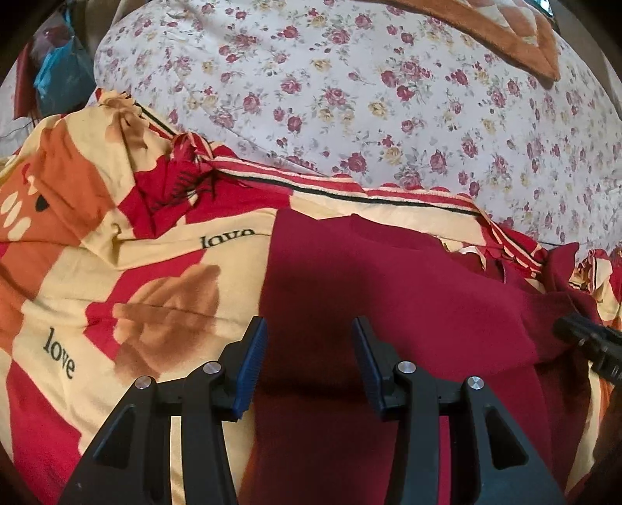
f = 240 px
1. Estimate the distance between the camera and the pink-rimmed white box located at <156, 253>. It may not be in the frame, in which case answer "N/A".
N/A
